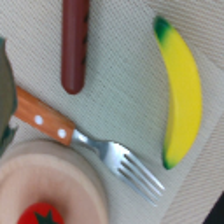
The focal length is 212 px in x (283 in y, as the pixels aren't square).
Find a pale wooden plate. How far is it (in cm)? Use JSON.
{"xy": [53, 179], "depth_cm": 19.2}
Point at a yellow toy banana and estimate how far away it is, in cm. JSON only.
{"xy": [181, 91], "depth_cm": 16.5}
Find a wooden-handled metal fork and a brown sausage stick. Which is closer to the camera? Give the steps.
Wooden-handled metal fork: at (88, 144), depth ≈ 19.5 cm
Brown sausage stick: at (74, 44), depth ≈ 16.1 cm
Depths: 16.1 < 19.5
Closer: brown sausage stick
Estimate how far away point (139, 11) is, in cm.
16.5
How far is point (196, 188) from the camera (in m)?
0.208
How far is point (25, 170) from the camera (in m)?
0.192
